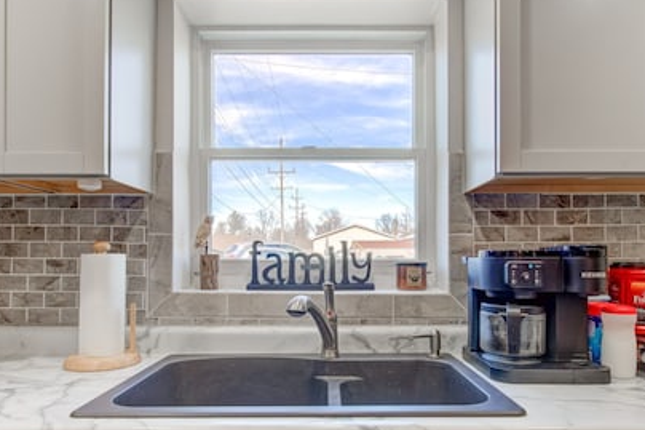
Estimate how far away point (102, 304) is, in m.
1.30
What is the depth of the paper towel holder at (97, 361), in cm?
127.6
